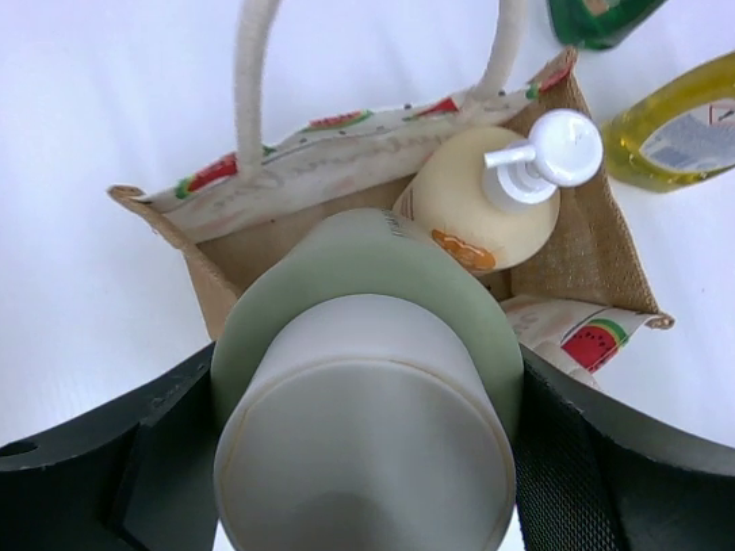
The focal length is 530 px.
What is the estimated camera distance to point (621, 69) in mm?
427

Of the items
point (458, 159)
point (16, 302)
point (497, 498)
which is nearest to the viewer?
point (497, 498)

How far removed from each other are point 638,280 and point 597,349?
37mm

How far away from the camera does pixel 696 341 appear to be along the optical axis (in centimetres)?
41.1

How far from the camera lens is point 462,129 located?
278mm

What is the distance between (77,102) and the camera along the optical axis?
0.36m

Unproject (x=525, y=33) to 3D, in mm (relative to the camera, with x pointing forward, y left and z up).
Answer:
(418, -125, 191)

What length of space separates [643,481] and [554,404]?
0.03 metres

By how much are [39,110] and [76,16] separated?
7.3 cm

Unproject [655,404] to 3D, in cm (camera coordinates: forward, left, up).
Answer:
(40.1, -22.0, -9.8)

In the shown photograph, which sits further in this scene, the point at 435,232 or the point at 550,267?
the point at 550,267

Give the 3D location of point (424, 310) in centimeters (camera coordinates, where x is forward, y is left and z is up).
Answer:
(10.6, -1.1, -0.7)

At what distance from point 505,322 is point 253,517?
0.207ft

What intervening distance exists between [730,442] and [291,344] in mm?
449

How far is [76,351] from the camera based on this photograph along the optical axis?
1.129 ft

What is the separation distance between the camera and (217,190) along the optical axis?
0.807 feet

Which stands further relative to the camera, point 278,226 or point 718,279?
point 718,279

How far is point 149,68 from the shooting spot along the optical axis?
0.37 m

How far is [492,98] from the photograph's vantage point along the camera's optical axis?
0.789ft

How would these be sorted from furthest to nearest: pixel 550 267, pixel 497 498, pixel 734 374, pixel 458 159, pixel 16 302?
pixel 734 374, pixel 16 302, pixel 550 267, pixel 458 159, pixel 497 498

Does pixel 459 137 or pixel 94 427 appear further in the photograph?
pixel 459 137

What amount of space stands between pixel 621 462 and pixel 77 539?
7.3 centimetres

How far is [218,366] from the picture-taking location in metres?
0.12
